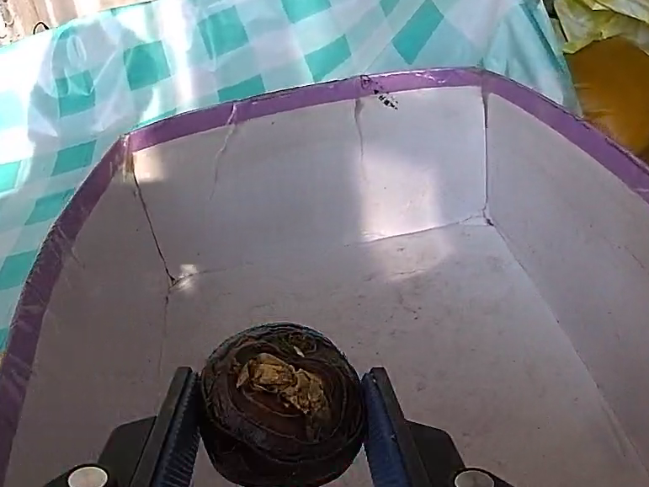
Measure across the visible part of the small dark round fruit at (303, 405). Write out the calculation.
Actual span ≈ 3.6 cm
Opposite edges: (203, 414), (365, 400)
Span in pixels = sqrt((365 - 203)^2 + (414 - 400)^2) = 163 px
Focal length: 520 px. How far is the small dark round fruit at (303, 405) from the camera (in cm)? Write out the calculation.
Distance = focal length * actual span / span in pixels = 520 * 3.6 / 163 = 11.5 cm
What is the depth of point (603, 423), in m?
0.212
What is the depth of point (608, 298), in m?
0.217
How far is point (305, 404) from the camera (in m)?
0.106
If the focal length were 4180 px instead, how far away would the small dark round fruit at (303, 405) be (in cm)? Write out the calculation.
Distance = focal length * actual span / span in pixels = 4180 * 3.6 / 163 = 92.3 cm
